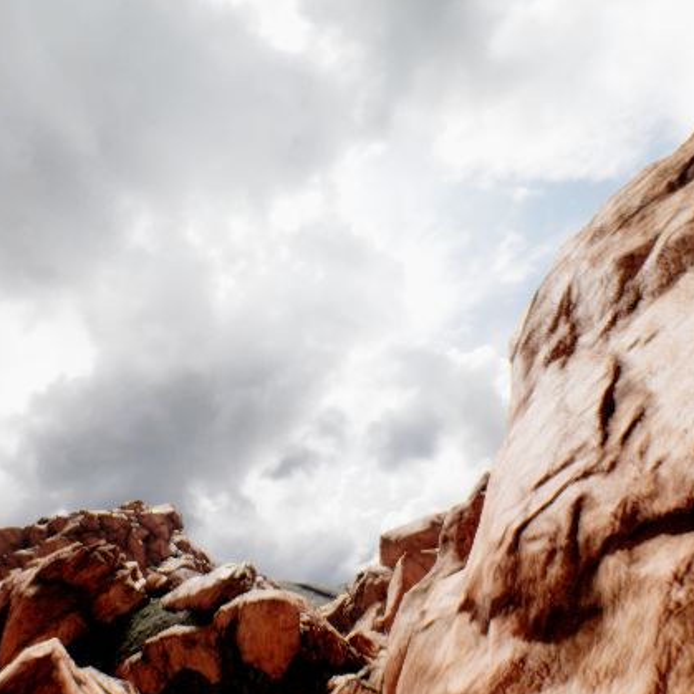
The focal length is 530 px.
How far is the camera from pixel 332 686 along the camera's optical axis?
33997mm

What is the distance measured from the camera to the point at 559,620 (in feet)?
21.7

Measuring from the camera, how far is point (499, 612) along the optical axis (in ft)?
25.2

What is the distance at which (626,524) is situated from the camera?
6302 mm

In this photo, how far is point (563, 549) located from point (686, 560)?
1726 millimetres

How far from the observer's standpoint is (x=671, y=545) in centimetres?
566

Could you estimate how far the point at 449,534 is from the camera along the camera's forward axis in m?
20.4

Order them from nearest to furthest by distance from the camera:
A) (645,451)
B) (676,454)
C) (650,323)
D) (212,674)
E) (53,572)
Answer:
(676,454)
(645,451)
(650,323)
(212,674)
(53,572)

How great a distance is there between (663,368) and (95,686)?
870 inches

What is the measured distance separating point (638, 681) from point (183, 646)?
4058 centimetres

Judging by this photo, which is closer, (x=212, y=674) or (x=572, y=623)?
(x=572, y=623)

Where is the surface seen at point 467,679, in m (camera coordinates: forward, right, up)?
(7.41, 1.56, -4.43)

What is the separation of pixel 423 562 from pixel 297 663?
1397 inches

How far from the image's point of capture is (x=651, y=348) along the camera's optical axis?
8555 mm

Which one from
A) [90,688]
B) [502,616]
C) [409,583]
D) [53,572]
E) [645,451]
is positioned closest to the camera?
[645,451]

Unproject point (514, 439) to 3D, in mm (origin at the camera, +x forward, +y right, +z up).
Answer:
(11842, 3509, -1974)

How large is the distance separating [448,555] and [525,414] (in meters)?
9.58

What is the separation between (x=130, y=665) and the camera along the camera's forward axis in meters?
38.5

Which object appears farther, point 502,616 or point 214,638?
point 214,638

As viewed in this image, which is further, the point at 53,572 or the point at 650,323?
the point at 53,572

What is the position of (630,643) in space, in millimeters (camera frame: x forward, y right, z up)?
(5512, 2696, -2859)

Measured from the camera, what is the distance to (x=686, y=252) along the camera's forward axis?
9.33m

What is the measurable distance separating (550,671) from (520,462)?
13.0 ft
